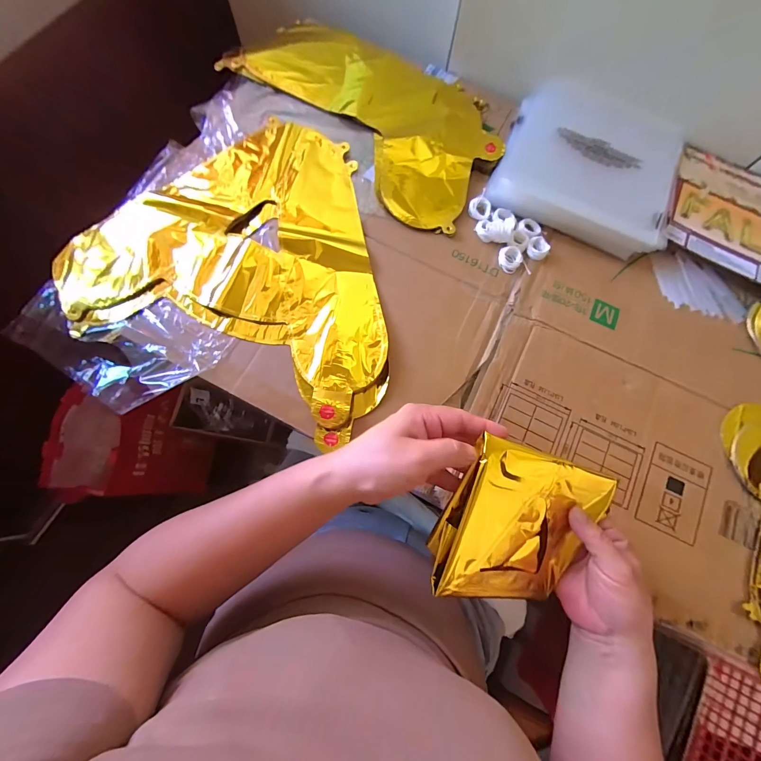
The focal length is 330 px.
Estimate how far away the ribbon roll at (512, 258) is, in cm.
41.9
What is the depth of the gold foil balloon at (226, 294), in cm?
40.3
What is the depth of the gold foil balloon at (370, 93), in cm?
46.6
